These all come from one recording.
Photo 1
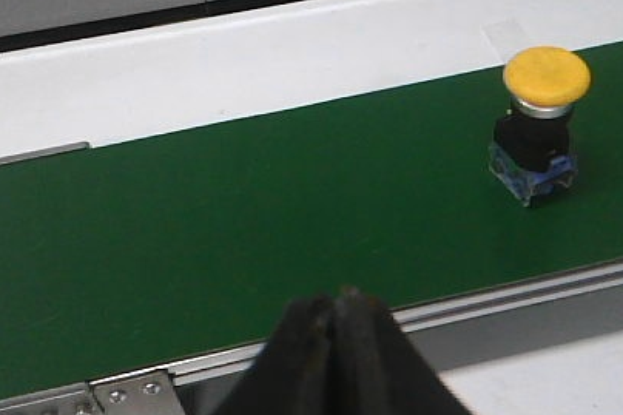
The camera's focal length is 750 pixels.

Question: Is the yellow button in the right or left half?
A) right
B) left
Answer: A

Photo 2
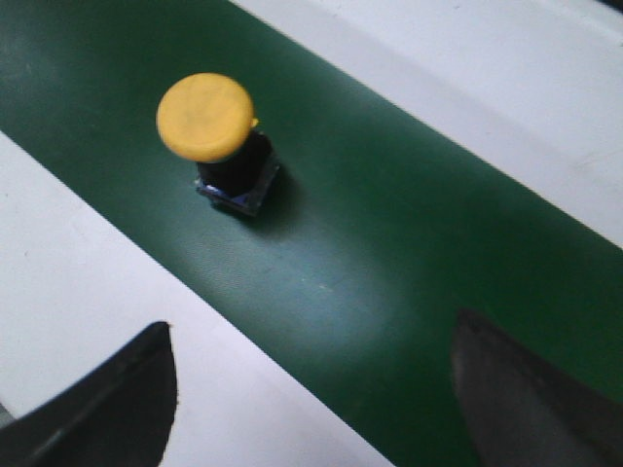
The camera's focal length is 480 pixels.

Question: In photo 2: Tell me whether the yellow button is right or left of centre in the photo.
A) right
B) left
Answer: B

